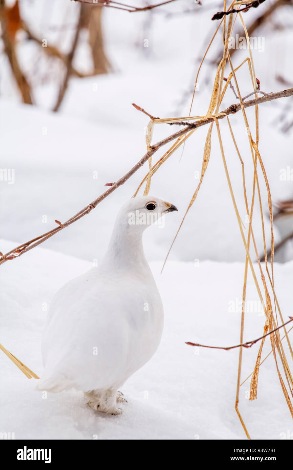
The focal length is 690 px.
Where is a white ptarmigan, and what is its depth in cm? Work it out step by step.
Pixel: (107, 316)
Opposite edges: (78, 390), (152, 197)
Size in pixels = sqrt((152 - 78)^2 + (390 - 197)^2) = 207 px
Real size ≈ 28.0 cm
Distance from the camera = focal length * real size / size in pixels = 690 * 28.0 / 207 = 93.3 cm
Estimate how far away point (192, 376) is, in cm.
118.9
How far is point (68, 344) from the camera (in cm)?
89.8
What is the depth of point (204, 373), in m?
1.200
